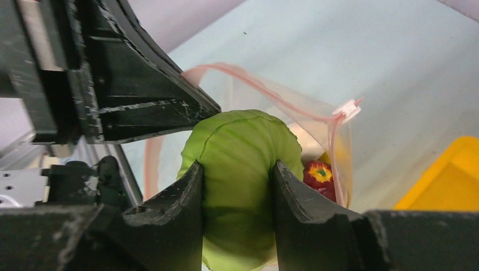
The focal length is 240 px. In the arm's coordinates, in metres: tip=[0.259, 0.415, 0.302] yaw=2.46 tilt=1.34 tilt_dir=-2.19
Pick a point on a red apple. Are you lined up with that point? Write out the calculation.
Red apple: at (319, 175)
Going straight down, the gripper lands at: (240, 164)
Gap right in the image ~ 0.054 m
Gap up in the image ~ 0.023 m, after correcting for the viewing angle (in raw pixels, the point is below the landing spot)
Image right, in the arm's axes = (cos(yaw), sin(yaw)) = (cos(2.46), sin(2.46)) = (-0.777, 0.630)
Image up, in the arm's axes = (-sin(yaw), cos(yaw)) = (-0.630, -0.777)
Move = gap right * image right + gap up * image up = 0.054 * (-0.777, 0.630) + 0.023 * (-0.630, -0.777) = (-0.056, 0.016) m
Goal = tip + move = (0.259, 0.415) + (-0.056, 0.016) = (0.203, 0.431) m
Length of the move = sqrt((-0.056)**2 + 0.016**2) = 0.058 m
Lined up (within 0.02 m)? 0.058 >= 0.02, so no
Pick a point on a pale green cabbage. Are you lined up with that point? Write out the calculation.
Pale green cabbage: at (243, 141)
Going straight down, the gripper lands at: (240, 164)
Gap right in the image ~ 0.007 m
Gap up in the image ~ 0.003 m
Image right, in the arm's axes = (cos(yaw), sin(yaw)) = (cos(2.46), sin(2.46)) = (-0.777, 0.630)
Image up, in the arm's axes = (-sin(yaw), cos(yaw)) = (-0.630, -0.777)
Move = gap right * image right + gap up * image up = 0.007 * (-0.777, 0.630) + 0.003 * (-0.630, -0.777) = (-0.007, 0.002) m
Goal = tip + move = (0.259, 0.415) + (-0.007, 0.002) = (0.252, 0.417) m
Length of the move = sqrt((-0.007)**2 + 0.002**2) = 0.007 m
Lined up (within 0.02 m)? 0.007 < 0.02, so yes
